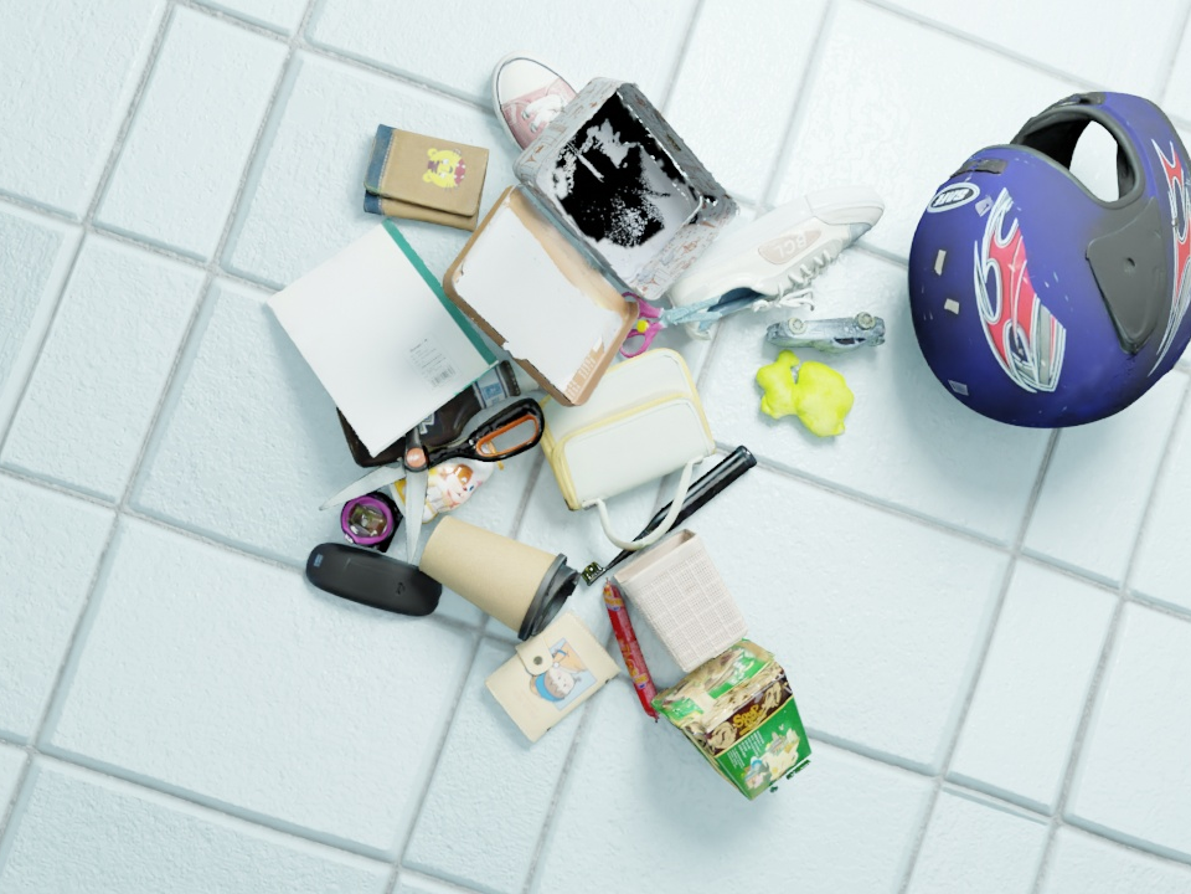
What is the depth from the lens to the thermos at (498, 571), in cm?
111.0
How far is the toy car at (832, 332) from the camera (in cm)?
115.9
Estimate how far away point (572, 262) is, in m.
0.995
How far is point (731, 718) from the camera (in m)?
1.058
